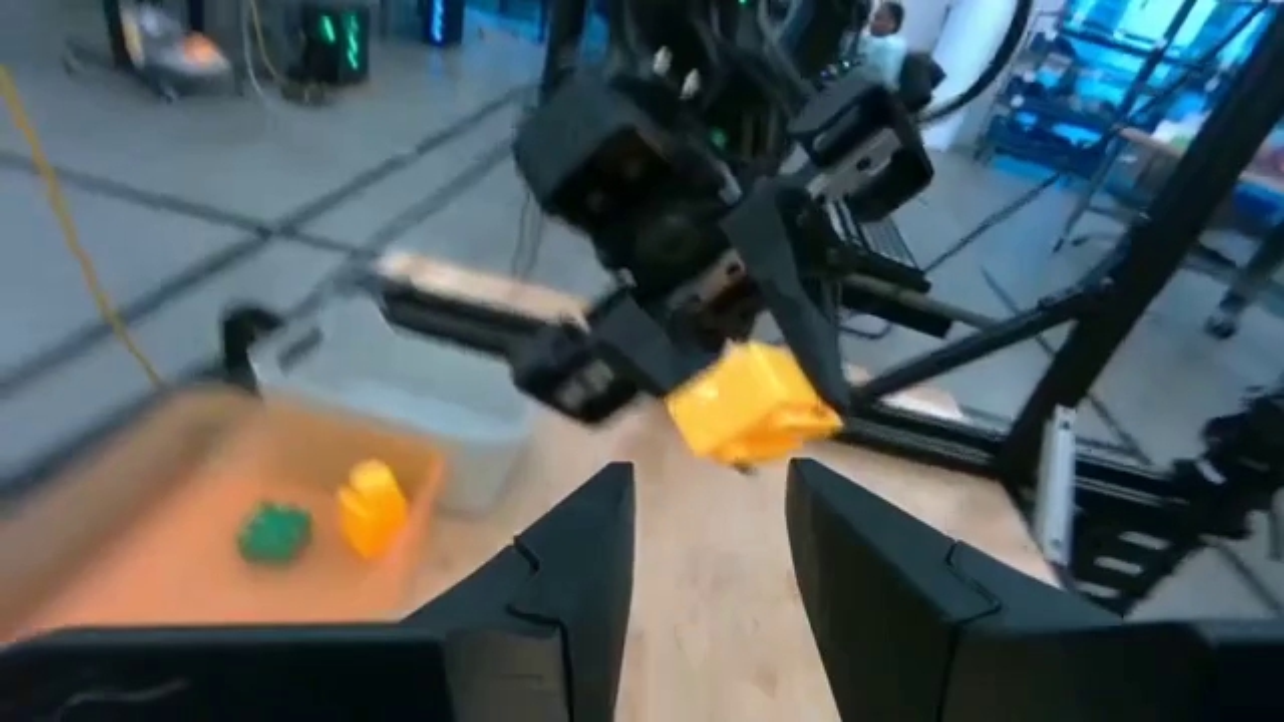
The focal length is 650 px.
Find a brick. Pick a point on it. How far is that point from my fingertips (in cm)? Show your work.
Where the fingertips would meet: pixel (707, 481), depth ≈ 11.0 cm
Brick: pixel (749, 402), depth ≈ 18.8 cm
Ahead = object depth − fingertip depth = 18.8 − 11.0 = 7.8 cm
Right of the fingertips ≈ 1.9 cm
Down from the fingertips ≈ -0.9 cm
Straight-line distance = √(ahead² + right² + down²) = √(7.8² + 1.9² + (-0.9)²) = 8.1 cm
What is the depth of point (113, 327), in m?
1.866
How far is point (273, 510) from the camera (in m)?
0.418
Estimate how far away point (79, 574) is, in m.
0.373
